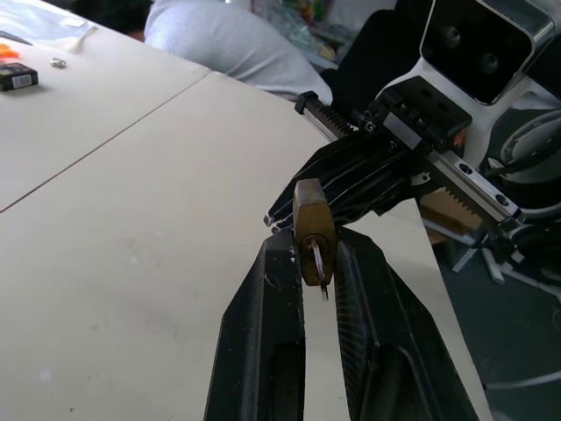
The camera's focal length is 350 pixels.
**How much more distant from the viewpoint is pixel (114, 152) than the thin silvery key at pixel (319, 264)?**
Around 26.4 cm.

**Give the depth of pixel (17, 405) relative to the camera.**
Around 17.0 cm.

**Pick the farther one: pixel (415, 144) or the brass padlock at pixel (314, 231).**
Pixel (415, 144).

